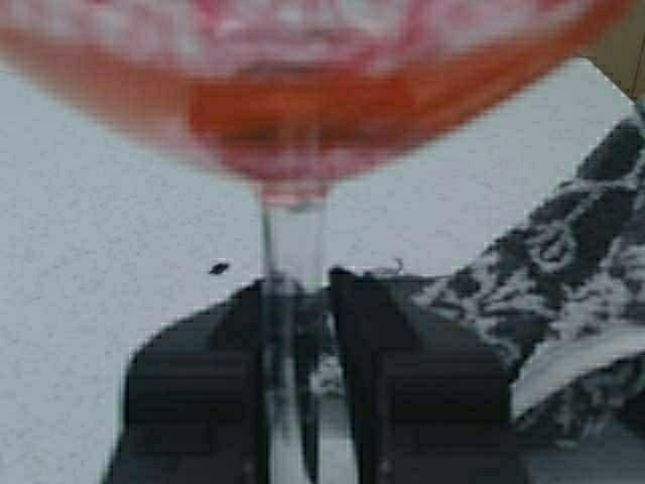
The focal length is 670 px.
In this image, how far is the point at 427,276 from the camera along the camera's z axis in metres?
0.25

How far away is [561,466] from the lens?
0.17 metres

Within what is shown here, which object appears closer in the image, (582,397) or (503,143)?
(582,397)

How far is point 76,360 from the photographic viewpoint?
0.679 feet

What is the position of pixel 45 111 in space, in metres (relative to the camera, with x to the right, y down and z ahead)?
(-0.187, -0.099, 0.448)

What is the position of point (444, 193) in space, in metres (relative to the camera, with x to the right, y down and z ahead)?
(0.058, -0.031, 0.313)

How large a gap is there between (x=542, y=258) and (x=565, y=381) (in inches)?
2.15

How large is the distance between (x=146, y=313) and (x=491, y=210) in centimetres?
15.6

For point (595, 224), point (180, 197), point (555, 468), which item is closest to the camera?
point (555, 468)

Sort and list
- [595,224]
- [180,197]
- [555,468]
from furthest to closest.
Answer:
[180,197] > [595,224] > [555,468]

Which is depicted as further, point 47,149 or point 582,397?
point 47,149

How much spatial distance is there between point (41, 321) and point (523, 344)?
158 millimetres

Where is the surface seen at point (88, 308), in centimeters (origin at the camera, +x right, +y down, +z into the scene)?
(-8.2, 1.7, 23.3)

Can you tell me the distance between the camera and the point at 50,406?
188 millimetres

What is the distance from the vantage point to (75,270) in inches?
10.11

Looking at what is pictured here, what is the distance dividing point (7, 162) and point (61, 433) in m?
0.23

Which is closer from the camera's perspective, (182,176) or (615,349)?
(615,349)

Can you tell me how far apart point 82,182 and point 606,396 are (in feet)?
0.87

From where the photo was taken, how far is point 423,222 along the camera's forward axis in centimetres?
28.6

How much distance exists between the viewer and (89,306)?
9.23 inches

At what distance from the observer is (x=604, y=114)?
0.41 m

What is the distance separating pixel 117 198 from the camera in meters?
0.32

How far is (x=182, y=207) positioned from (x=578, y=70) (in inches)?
14.11
